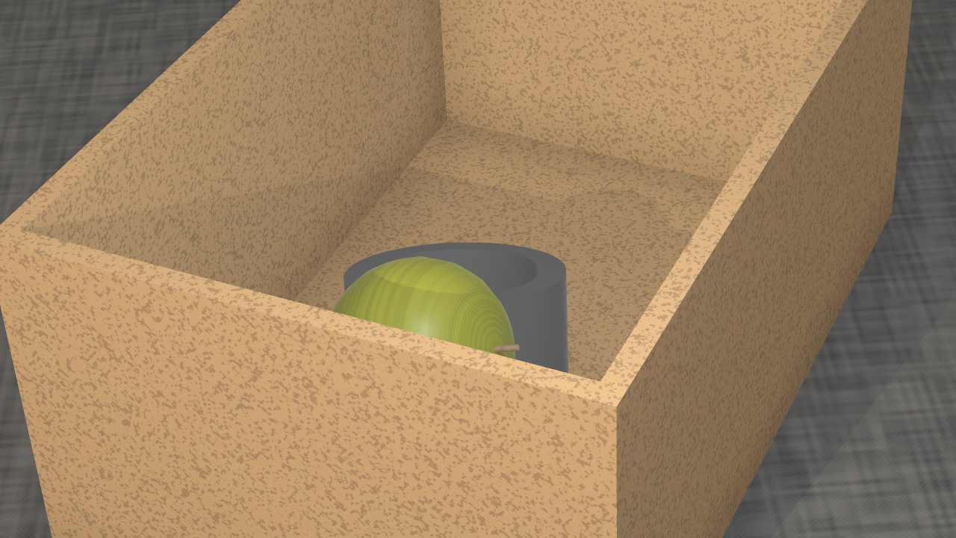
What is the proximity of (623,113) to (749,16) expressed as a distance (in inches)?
3.90

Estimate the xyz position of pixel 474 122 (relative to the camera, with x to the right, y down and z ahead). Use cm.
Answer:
(-0.2, -8.0, 116.1)

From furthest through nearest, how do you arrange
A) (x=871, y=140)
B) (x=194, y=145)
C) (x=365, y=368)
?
(x=871, y=140) → (x=194, y=145) → (x=365, y=368)

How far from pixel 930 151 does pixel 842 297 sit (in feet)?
0.490

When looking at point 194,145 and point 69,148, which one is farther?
point 69,148

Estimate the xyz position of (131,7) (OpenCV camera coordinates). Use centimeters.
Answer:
(-21.2, -16.0, 129.0)

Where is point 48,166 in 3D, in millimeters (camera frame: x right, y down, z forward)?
(-235, -56, 1153)

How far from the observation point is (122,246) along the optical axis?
0.882m

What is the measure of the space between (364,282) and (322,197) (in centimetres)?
21.3

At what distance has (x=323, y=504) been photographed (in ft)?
2.661

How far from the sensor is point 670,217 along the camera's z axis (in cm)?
108.6

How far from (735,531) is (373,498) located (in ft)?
0.614

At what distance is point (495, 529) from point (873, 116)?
0.327 meters

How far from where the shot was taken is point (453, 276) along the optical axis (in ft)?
2.745

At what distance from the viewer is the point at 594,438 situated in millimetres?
728

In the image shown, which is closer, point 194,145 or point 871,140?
point 194,145

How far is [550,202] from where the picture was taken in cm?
110.1

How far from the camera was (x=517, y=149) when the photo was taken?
3.746 ft

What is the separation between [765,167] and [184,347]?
236mm

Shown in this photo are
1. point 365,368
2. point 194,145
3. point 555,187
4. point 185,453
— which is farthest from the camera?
point 555,187

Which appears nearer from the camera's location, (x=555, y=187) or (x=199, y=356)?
(x=199, y=356)

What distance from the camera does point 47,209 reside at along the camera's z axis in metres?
0.824

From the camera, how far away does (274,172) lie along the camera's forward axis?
3.256 feet
